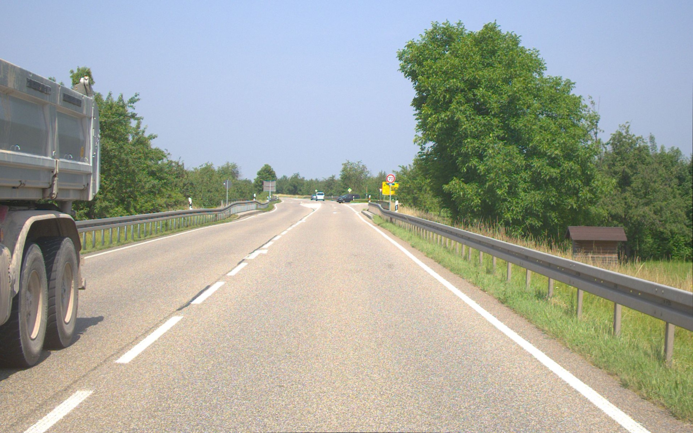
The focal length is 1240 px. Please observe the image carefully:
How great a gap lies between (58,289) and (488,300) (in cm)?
812

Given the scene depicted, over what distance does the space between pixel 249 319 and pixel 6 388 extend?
18.3 feet

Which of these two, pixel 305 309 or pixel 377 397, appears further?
pixel 305 309

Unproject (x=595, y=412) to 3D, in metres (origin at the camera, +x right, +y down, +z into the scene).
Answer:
(1.78, 1.42, 8.77)

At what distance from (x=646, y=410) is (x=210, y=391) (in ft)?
10.7

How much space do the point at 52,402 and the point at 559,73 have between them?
51317 mm

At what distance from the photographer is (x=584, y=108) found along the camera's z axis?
2228 inches

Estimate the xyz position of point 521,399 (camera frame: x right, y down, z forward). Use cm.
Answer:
(133, 139, 926)

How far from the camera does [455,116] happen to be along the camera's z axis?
53.9 metres

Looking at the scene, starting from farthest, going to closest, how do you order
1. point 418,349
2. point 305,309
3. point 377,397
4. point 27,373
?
point 305,309, point 418,349, point 27,373, point 377,397

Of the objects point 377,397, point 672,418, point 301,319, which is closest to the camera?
point 672,418

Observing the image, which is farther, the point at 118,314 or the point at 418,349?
the point at 118,314

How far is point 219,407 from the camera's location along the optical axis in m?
8.78

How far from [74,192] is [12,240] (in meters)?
2.52

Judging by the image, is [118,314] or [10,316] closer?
[10,316]

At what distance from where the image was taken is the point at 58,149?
451 inches

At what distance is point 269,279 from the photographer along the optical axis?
21440 mm

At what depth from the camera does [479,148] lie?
53255 millimetres

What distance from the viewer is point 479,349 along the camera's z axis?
483 inches

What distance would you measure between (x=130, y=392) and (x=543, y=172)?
1824 inches

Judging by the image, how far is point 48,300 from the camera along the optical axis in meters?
10.8

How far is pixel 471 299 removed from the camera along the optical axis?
1784cm

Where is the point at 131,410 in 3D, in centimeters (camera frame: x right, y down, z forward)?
(-147, 136, 855)
